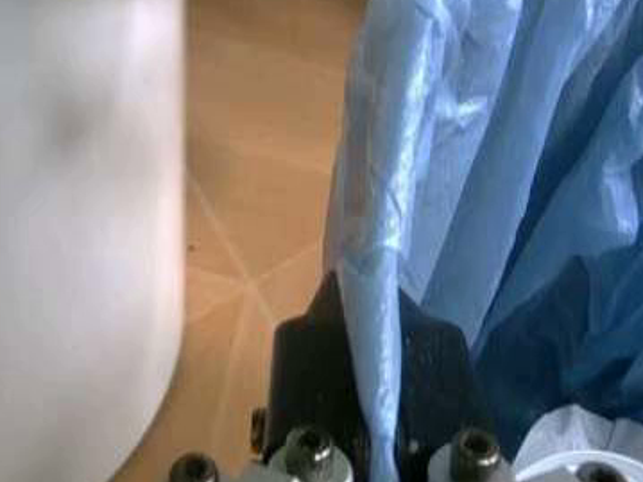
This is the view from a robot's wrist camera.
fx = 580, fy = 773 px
How far does point <581, 33> lie from the point of view of this shot (millimetres)?
Answer: 158 mm
In this image, which is closer: point <142, 280> or point <235, 74>?
Answer: point <142, 280>
How distant is point <92, 325> from point <581, 33> (millimetres)?
Answer: 276 mm
For point <300, 153> and point <92, 325>, how much farther from the camera is the first (millimetres)?
Answer: 340 mm
Depth check: which is nearer the camera, point <158, 31> or point <221, 235>?
Answer: point <158, 31>
